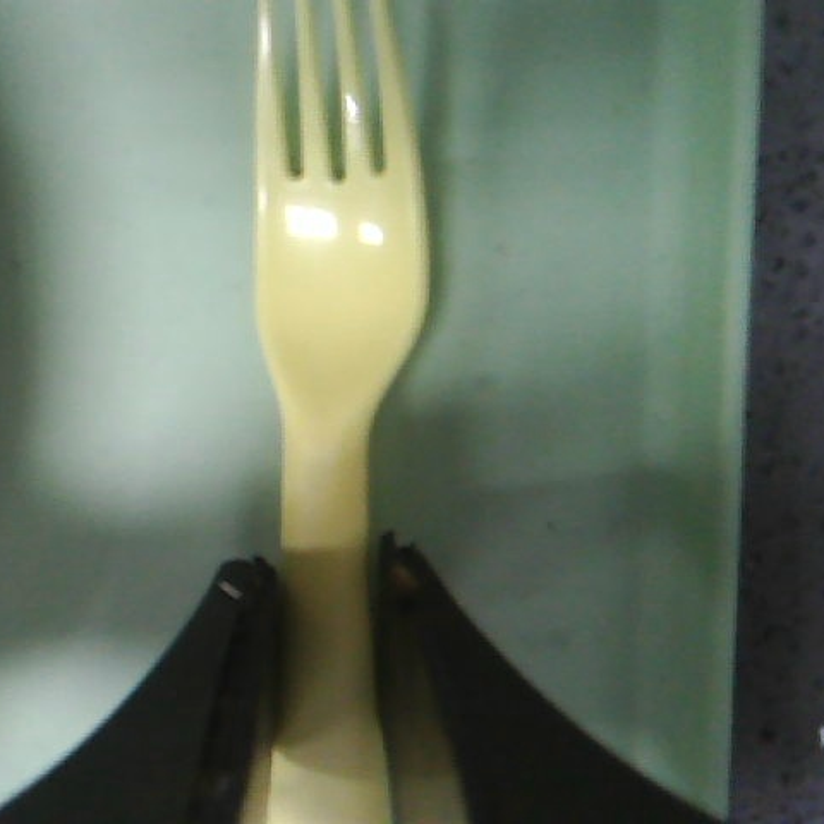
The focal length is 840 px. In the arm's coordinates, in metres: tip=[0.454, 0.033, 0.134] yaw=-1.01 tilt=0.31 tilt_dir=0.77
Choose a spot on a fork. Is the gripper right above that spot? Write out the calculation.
Fork: pixel (342, 232)
Spot straight below the gripper: (330, 624)
Offset right in the image ≈ 0.003 m
Offset up in the image ≈ 0.054 m
Image right, in the arm's axes = (cos(yaw), sin(yaw)) = (cos(-1.01), sin(-1.01)) = (0.532, -0.847)
Image up, in the arm's axes = (-sin(yaw), cos(yaw)) = (0.847, 0.532)
Move = offset right × image right + offset up × image up = 0.003 × (0.532, -0.847) + 0.054 × (0.847, 0.532) = (0.047, 0.026) m
Goal = tip + move = (0.454, 0.033) + (0.047, 0.026) = (0.501, 0.059) m
Distance to move = √(0.047² + 0.026²) = 0.054 m
Lined up (within 0.02 m)? 0.054 ≥ 0.02, so no
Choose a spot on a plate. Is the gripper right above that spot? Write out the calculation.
Plate: pixel (67, 141)
Spot straight below the gripper: (330, 624)
Offset right in the image ≈ -0.038 m
Offset up in the image ≈ 0.069 m
Image right, in the arm's axes = (cos(yaw), sin(yaw)) = (cos(-1.01), sin(-1.01)) = (0.532, -0.847)
Image up, in the arm's axes = (-sin(yaw), cos(yaw)) = (0.847, 0.532)
Move = offset right × image right + offset up × image up = -0.038 × (0.532, -0.847) + 0.069 × (0.847, 0.532) = (0.038, 0.069) m
Goal = tip + move = (0.454, 0.033) + (0.038, 0.069) = (0.492, 0.102) m
Distance to move = √(0.038² + 0.069²) = 0.079 m
Lined up (within 0.02 m)? 0.079 ≥ 0.02, so no
